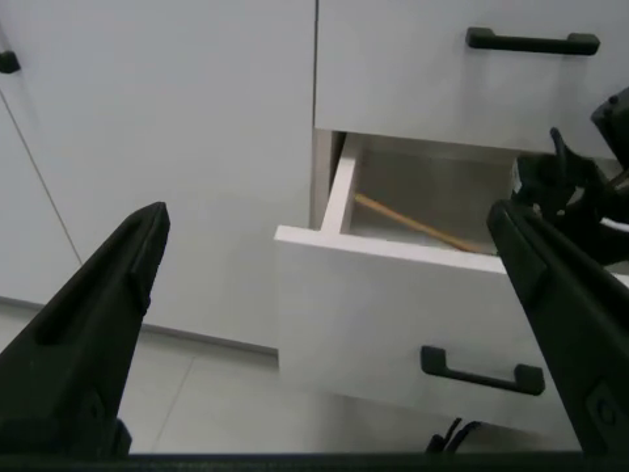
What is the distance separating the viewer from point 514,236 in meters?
0.119

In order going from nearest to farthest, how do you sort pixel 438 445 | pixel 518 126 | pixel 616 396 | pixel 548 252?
pixel 616 396
pixel 548 252
pixel 518 126
pixel 438 445

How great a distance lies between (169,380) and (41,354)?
0.768 m

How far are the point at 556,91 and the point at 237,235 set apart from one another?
39.1 cm

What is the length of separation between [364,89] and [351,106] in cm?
2.2

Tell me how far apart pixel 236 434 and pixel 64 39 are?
61.9 centimetres

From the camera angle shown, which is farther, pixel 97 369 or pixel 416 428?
pixel 416 428

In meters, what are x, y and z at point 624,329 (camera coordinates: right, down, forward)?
(0.062, 0.019, 0.087)

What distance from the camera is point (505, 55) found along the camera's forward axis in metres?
0.388

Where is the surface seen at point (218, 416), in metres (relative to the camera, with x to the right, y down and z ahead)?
(-0.168, 0.313, 0.730)

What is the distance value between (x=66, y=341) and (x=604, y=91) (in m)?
0.465

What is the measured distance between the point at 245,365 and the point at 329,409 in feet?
0.569

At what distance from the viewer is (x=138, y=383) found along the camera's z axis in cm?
76.9

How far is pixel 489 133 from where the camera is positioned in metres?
0.433

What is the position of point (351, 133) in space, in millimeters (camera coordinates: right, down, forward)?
(43, -120, 505)

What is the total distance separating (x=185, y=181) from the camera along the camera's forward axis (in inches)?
20.99

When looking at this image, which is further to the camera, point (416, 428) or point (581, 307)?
point (416, 428)

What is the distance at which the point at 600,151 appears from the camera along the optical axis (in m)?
0.427

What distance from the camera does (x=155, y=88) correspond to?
46.3 centimetres

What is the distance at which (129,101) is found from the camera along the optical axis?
477mm

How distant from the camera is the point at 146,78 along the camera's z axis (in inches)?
17.99

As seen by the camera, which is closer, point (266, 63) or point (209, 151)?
point (266, 63)

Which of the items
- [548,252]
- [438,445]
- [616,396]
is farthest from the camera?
[438,445]
